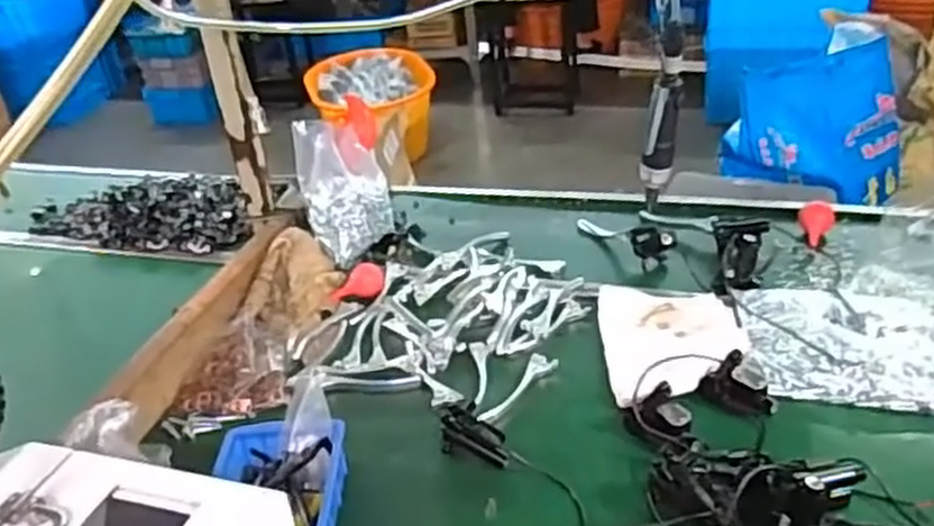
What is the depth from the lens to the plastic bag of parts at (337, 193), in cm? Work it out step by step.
Opposite edges: (309, 120), (349, 266)
Physical size parallel to the image plane ≈ 23.5 cm
Apparent size = sqrt((349 - 309)^2 + (266 - 120)^2) = 151 px
Focal length ≈ 860 px
Depth = focal length * physical size / apparent size = 860 * 23.5 / 151 = 133.8 cm
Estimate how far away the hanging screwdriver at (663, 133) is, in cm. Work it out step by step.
Opposite edges: (666, 72), (650, 211)
Physical size parallel to the image plane ≈ 18.0 cm
Apparent size = sqrt((666 - 650)^2 + (211 - 72)^2) = 140 px
Depth = focal length * physical size / apparent size = 860 * 18.0 / 140 = 110.6 cm
